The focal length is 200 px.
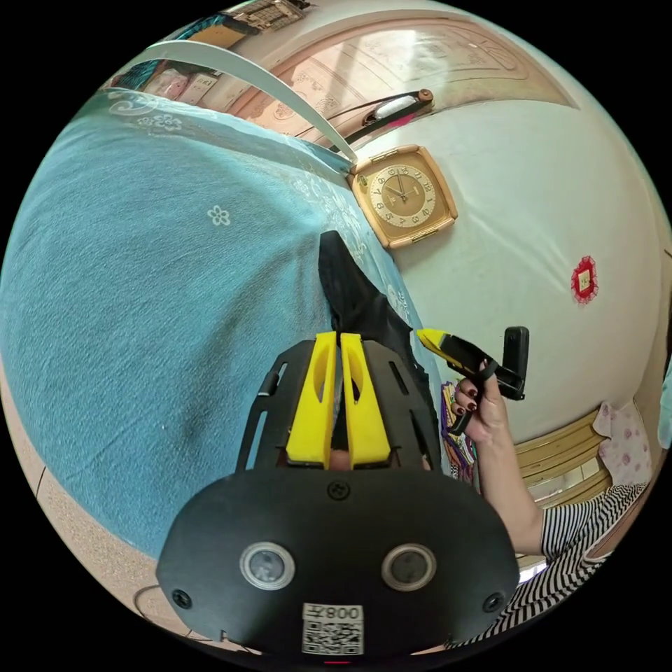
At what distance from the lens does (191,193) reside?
0.131 metres

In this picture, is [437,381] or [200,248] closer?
[200,248]

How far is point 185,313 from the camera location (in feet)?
0.392

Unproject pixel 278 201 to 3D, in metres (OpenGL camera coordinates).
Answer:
(-0.098, 0.229, -0.266)

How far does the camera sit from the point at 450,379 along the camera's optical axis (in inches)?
52.56

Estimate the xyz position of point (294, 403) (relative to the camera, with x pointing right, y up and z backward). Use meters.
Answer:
(-0.018, -0.025, -0.078)

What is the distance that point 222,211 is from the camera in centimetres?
16.6

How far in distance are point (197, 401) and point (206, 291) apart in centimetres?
8.8

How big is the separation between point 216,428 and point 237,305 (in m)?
0.105

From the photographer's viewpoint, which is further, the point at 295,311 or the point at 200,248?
the point at 295,311

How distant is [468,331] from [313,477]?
1373 millimetres

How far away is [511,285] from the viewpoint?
88.1 centimetres

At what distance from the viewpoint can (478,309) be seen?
3.382 ft

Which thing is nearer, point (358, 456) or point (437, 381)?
point (358, 456)

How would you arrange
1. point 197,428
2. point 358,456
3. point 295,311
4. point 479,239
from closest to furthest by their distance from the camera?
1. point 358,456
2. point 197,428
3. point 295,311
4. point 479,239

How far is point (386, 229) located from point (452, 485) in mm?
1043

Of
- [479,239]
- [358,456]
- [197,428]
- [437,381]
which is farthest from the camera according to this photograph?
[437,381]

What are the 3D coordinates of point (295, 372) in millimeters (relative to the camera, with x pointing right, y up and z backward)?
(-20, -14, -91)

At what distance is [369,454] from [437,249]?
1160mm

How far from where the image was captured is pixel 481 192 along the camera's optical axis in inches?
26.64

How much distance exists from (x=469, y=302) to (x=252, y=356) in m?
1.250

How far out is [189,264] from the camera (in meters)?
0.129

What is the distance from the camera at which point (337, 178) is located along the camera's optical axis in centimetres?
63.4
